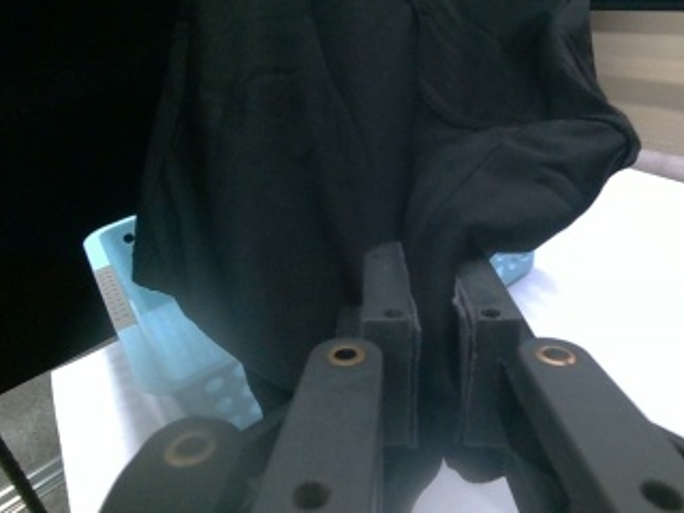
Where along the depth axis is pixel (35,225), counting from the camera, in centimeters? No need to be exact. 104 cm
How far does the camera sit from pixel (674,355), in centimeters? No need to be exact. 28 cm
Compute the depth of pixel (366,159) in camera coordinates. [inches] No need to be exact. 6 in
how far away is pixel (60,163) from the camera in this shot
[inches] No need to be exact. 39 in
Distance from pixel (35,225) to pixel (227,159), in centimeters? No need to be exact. 107 cm
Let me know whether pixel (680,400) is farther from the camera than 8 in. Yes
